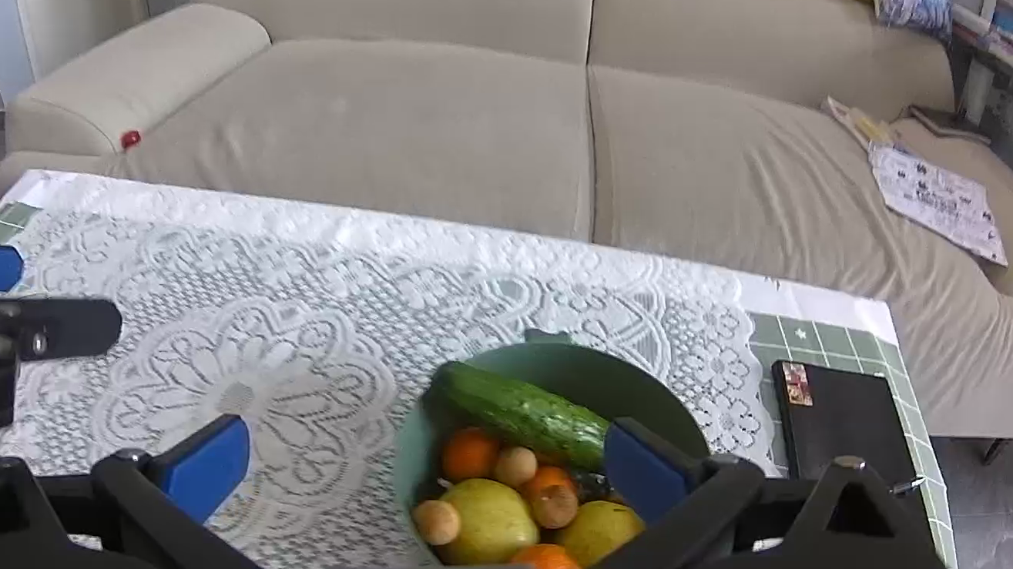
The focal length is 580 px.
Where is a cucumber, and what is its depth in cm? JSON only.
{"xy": [541, 421], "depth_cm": 35.0}
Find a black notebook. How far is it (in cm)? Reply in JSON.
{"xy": [832, 414], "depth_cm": 42.1}
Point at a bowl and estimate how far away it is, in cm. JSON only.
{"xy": [588, 376], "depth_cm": 39.8}
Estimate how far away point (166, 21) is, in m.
1.140
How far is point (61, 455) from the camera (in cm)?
40.1
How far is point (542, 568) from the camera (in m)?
0.283
